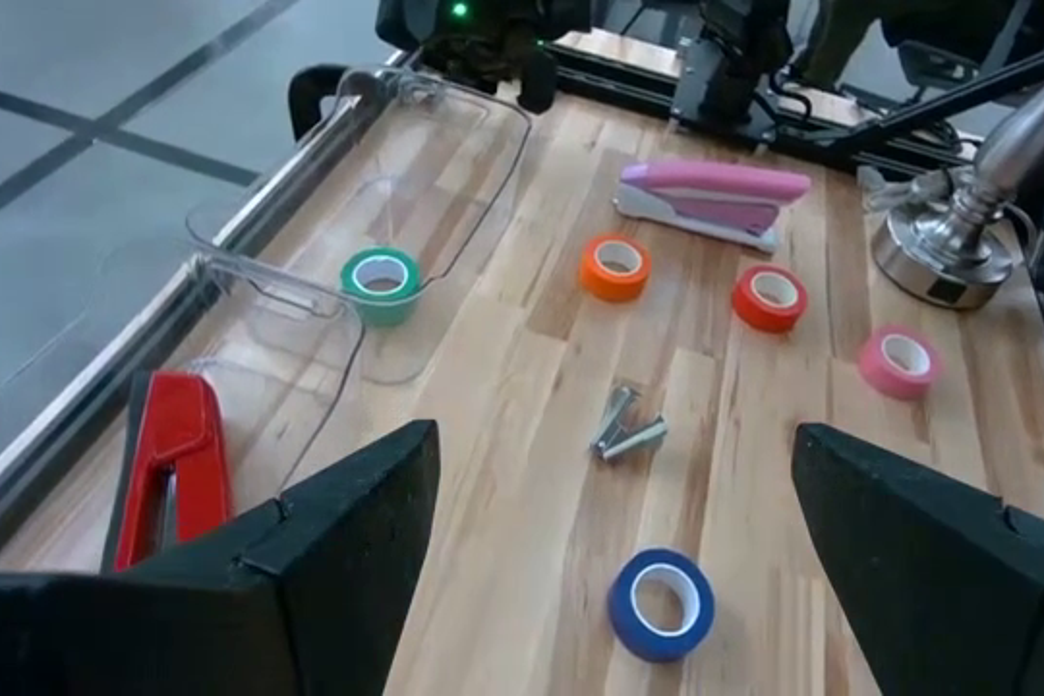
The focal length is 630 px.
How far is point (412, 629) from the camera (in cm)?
36.8
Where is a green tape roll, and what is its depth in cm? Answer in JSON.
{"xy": [379, 277], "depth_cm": 51.8}
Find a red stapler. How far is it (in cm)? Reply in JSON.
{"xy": [174, 505], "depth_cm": 34.6}
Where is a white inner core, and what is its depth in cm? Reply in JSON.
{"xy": [903, 350], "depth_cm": 54.5}
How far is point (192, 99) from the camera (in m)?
2.069
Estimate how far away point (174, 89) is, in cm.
208.7
